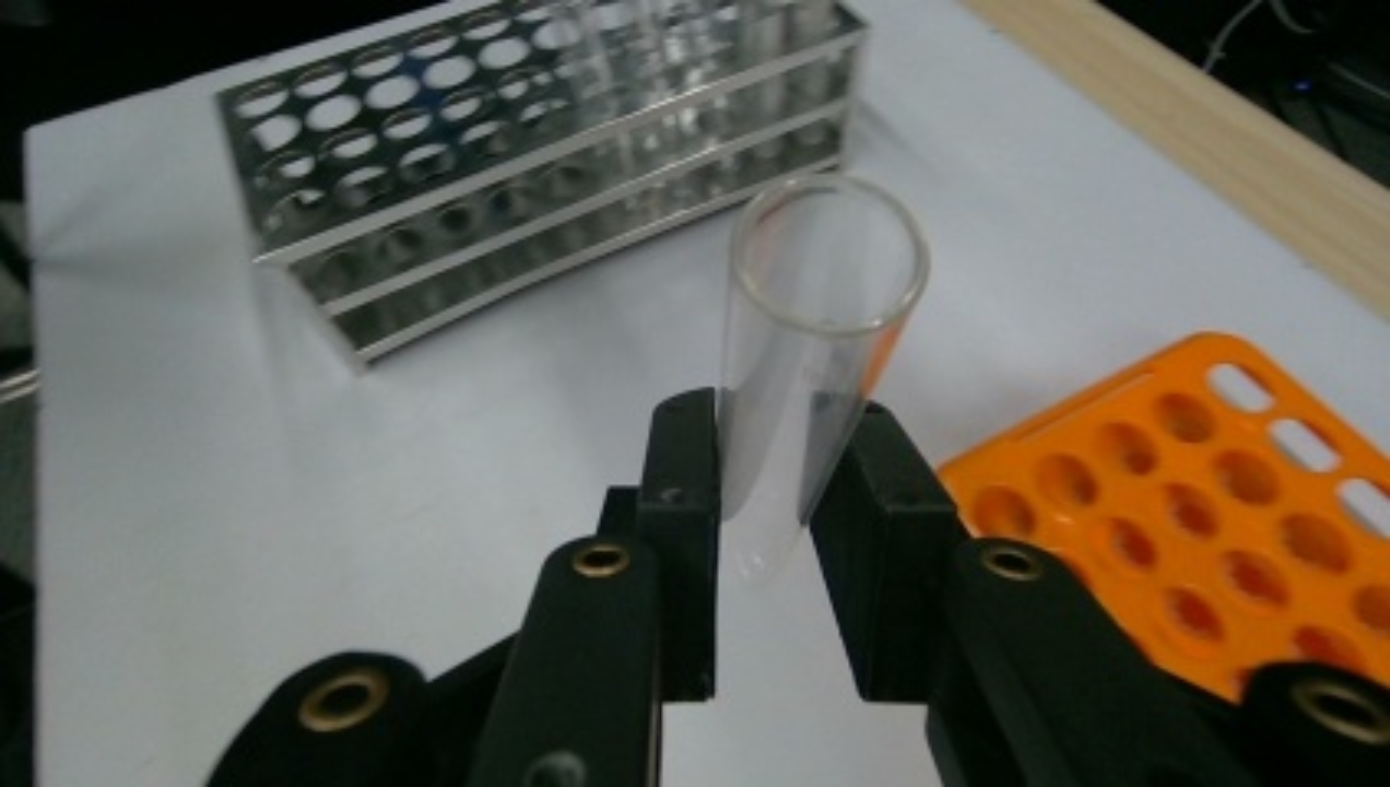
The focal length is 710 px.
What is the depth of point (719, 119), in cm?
29.7
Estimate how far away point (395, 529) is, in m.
0.26
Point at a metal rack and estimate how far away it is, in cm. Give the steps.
Location: (460, 155)
Edges: (253, 240), (862, 37)
Apparent size = √((862 - 253)² + (240 - 37)²) = 642 px
Actual size ≈ 23.9 cm
Distance = focal length · actual size / apparent size = 710 · 23.9 / 642 = 26.4 cm
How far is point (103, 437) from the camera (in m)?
0.29
